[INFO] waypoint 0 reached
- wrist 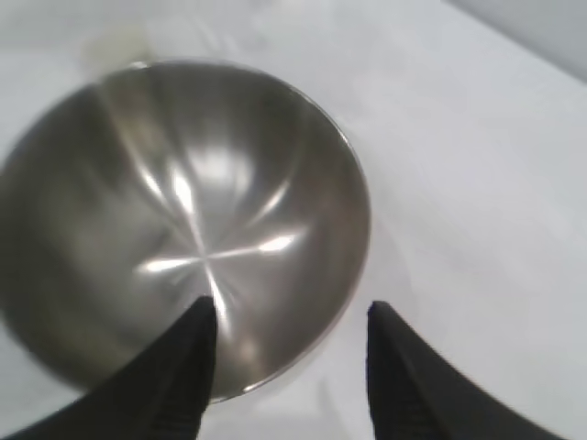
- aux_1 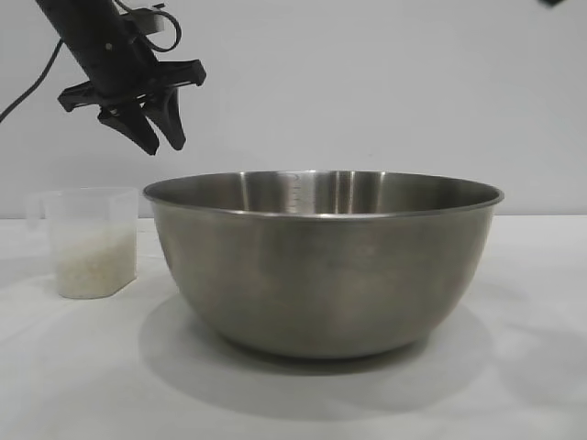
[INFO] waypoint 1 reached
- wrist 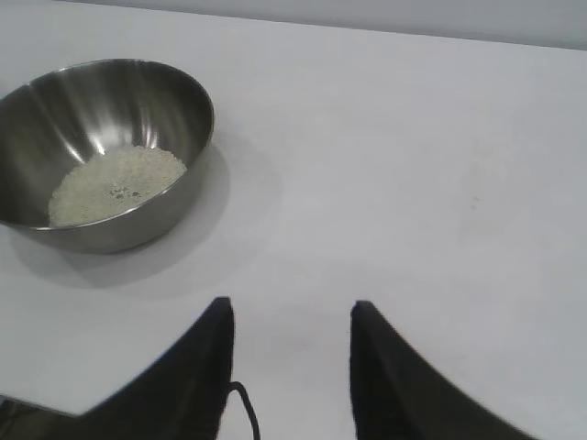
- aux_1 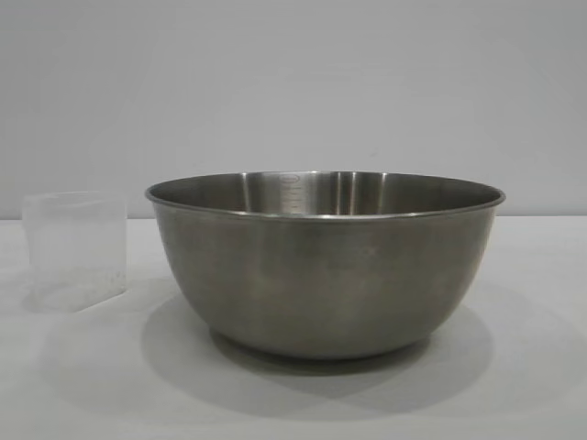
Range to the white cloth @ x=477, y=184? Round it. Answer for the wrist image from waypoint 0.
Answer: 16 inches from the camera.
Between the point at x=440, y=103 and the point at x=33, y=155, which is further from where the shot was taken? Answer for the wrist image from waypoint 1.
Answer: That would be the point at x=440, y=103.
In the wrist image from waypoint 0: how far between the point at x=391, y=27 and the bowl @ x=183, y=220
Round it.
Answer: Around 12 inches, point to point.
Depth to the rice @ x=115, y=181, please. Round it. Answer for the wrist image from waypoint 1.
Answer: 18 inches.
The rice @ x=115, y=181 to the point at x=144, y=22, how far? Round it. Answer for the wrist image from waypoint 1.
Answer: They're about 12 inches apart.
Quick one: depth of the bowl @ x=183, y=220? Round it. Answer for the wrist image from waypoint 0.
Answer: Maybe 14 inches.
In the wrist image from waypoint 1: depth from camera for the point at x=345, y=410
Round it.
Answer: Roughly 13 inches from the viewpoint.
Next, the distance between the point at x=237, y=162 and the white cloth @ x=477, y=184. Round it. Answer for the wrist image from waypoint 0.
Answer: About 8 inches.
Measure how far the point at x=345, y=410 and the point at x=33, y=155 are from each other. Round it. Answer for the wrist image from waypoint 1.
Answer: It comes to 14 inches.
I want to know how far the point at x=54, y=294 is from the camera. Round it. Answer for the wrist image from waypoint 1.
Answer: Around 15 inches.
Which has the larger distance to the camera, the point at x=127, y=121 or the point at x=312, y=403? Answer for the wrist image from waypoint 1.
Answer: The point at x=127, y=121 is more distant.
